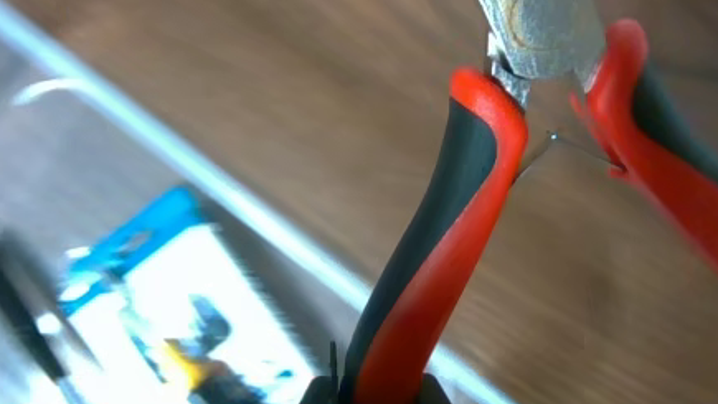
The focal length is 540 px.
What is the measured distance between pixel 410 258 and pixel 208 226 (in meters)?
0.193

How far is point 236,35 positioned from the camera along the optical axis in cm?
27.5

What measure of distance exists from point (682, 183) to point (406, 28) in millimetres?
208

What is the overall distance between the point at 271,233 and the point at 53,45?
5.82 inches

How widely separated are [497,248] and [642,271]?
76mm

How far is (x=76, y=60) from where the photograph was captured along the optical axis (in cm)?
27.8

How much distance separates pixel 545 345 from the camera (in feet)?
0.893

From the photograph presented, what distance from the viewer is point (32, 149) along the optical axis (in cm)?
28.0

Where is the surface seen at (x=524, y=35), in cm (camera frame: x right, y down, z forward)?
(2.5, -2.5, 8.1)

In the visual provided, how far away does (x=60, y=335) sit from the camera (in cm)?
25.9

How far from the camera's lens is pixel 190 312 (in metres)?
0.253

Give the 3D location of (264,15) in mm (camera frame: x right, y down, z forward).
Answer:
(-47, -94, 274)

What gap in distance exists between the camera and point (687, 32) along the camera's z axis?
0.267 meters

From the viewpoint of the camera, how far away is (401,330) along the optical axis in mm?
81

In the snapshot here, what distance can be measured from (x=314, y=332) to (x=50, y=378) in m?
0.127

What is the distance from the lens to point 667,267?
26.9cm

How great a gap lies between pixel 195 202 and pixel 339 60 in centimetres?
10.1

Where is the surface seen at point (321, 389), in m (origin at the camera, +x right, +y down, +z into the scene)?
(-0.006, 0.030, 0.084)
